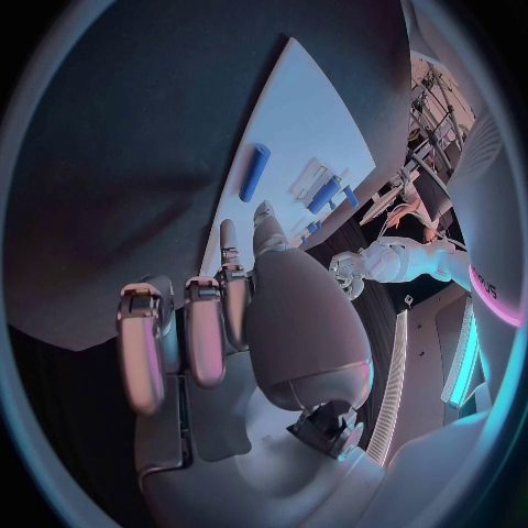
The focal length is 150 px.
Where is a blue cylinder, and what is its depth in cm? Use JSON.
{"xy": [261, 154], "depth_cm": 11.2}
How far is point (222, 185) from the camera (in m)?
0.141
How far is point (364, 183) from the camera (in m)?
0.359
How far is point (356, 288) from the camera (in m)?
0.405
